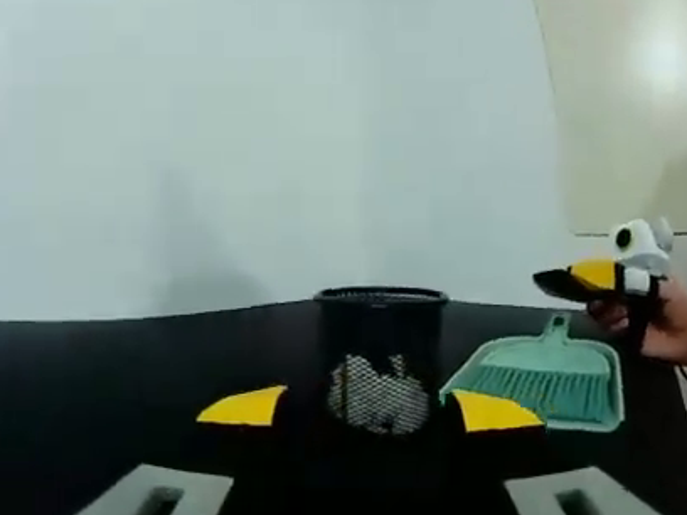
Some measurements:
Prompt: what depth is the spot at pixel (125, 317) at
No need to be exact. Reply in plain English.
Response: The depth of the spot at pixel (125, 317) is 534 millimeters.

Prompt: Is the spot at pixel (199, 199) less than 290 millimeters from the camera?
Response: no

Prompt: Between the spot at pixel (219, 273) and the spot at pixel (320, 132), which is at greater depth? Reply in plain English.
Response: Out of the spot at pixel (219, 273) and the spot at pixel (320, 132), the one further from the camera is the spot at pixel (320, 132).

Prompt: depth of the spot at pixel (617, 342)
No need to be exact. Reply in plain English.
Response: The picture puts the spot at pixel (617, 342) at a depth of 347 millimeters.

